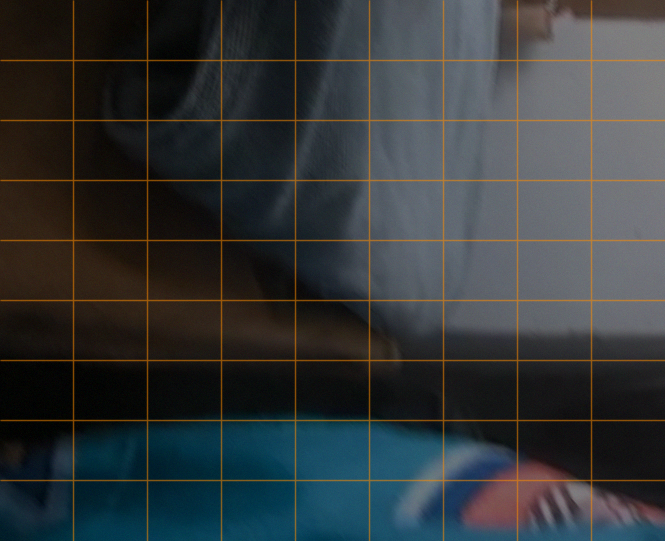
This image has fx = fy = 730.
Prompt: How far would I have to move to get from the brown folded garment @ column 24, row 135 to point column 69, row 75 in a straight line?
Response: about 1.6 cm

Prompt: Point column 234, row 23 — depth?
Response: about 13.3 cm

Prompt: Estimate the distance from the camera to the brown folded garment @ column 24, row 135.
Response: about 12.5 cm

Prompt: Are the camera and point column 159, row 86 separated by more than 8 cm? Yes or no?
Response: yes

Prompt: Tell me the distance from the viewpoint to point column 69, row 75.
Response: about 13.2 cm

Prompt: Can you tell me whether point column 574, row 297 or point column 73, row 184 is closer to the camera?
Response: point column 73, row 184

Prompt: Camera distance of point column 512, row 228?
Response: about 48.1 cm

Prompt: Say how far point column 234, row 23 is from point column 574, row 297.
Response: about 38.1 cm

